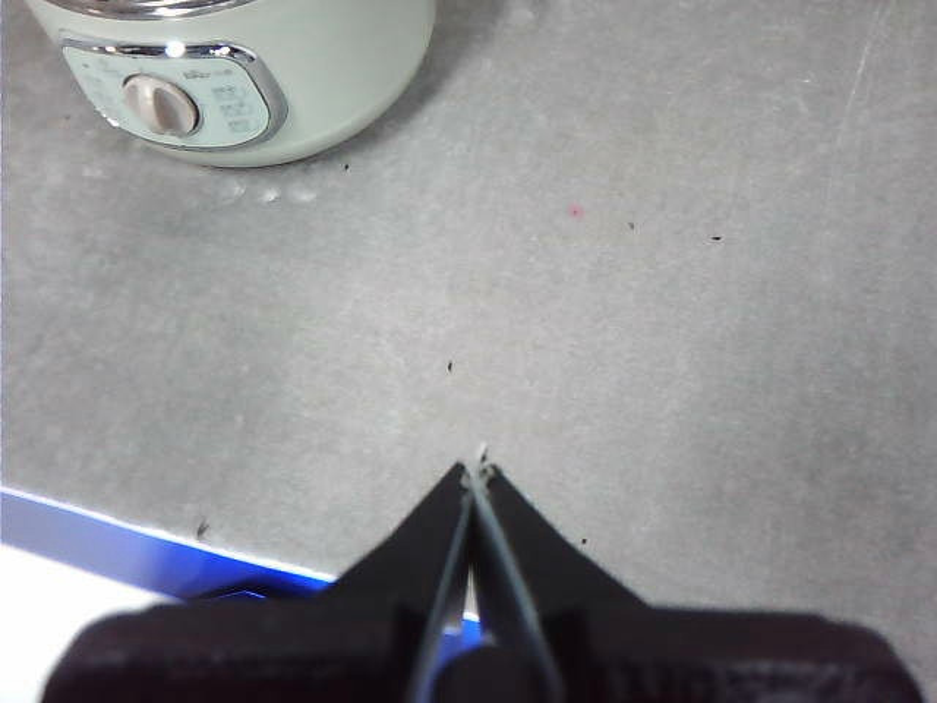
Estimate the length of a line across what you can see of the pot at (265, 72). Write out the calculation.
True size ≈ 19.2 cm
Edges: (78, 84), (409, 84)
Size in the image = 409 − 78 = 331 px
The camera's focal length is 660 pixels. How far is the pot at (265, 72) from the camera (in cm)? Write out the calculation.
Depth = focal length × true size / size in the image = 660 × 19.2 / 331 = 38.3 cm
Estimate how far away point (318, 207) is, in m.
0.44
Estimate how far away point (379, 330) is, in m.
0.40
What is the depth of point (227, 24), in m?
0.33
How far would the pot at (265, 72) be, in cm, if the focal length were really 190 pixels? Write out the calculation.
Depth = focal length × true size / size in the image = 190 × 19.2 / 331 = 11.0 cm
